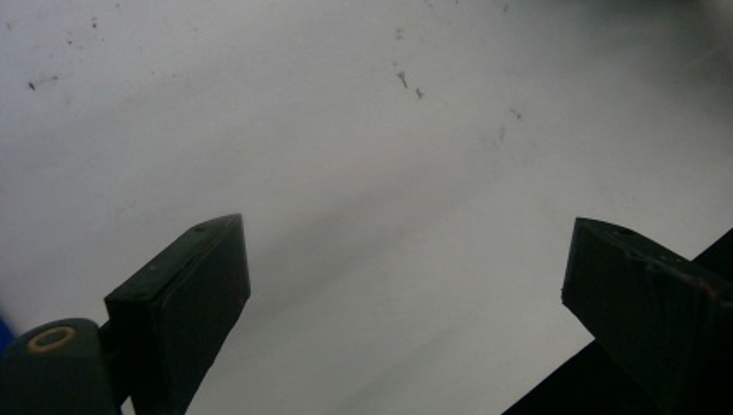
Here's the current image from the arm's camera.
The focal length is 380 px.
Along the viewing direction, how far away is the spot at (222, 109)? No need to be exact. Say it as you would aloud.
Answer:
one hundred fifty-two millimetres
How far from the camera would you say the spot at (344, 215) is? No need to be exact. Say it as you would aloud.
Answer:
one hundred sixty-four millimetres
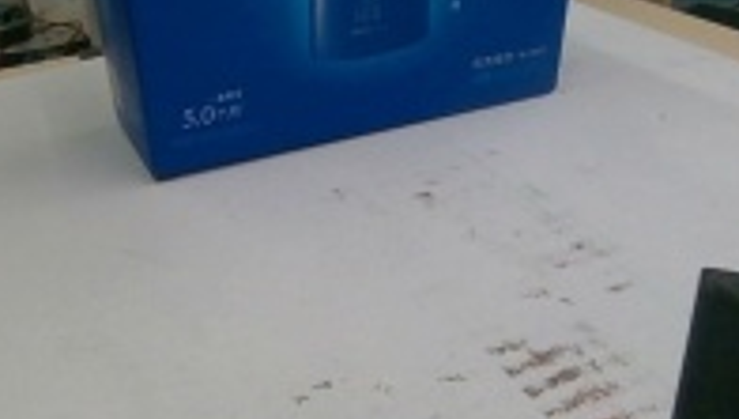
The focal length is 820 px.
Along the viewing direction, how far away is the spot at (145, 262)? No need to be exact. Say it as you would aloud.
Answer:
three hundred fifty-eight millimetres
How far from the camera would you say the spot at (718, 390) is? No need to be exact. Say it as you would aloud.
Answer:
ninety-four millimetres
